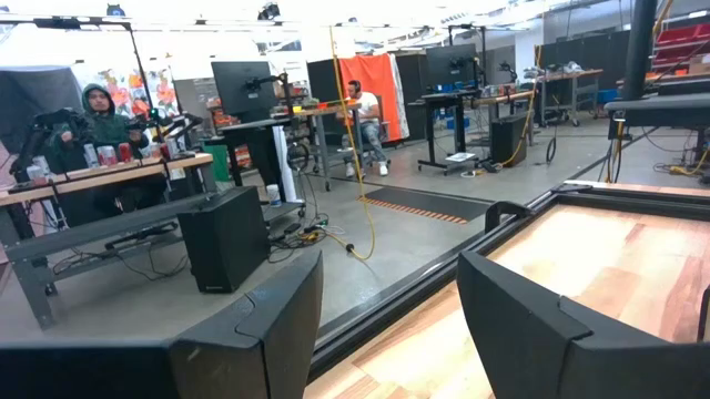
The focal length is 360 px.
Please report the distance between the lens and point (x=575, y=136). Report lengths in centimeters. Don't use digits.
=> four hundred fifty-nine centimetres
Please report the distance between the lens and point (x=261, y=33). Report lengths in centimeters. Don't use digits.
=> five hundred nine centimetres
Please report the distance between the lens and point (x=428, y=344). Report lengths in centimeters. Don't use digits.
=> thirty-seven centimetres
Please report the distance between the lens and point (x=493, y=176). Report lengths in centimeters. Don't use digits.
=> three hundred sixty-eight centimetres
